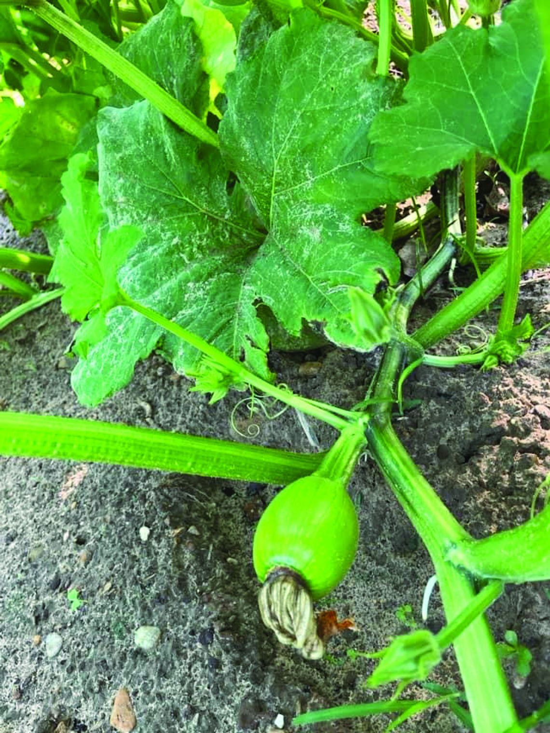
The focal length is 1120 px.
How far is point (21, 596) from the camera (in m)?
0.833
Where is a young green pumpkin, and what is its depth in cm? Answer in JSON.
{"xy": [308, 544], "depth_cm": 63.2}
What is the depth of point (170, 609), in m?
0.770
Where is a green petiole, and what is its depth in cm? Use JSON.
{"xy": [243, 372], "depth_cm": 68.5}
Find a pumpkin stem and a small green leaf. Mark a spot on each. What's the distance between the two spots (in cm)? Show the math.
Pumpkin stem: at (343, 455), depth ≈ 68.6 cm
Small green leaf: at (87, 245), depth ≈ 63.2 cm
Offset in the image plane ≈ 19.2 cm
Depth offset = 68.6 − 63.2 = 5.4 cm
Total distance = √(offset in the image plane² + depth offset²) = √(19.2² + 5.4²) = 19.9 cm
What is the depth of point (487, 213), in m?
0.880
